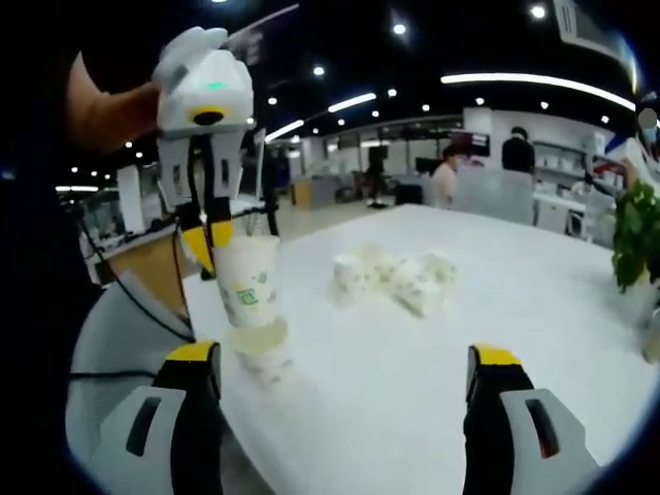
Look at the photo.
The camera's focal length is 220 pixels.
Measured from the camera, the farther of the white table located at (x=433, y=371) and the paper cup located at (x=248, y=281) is the white table.
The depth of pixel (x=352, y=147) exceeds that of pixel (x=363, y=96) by 60.9 inches.
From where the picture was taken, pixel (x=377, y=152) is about 179.7 inches away.
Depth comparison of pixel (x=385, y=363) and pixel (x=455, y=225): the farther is pixel (x=455, y=225).
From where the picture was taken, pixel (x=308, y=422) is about 7.1 inches away.
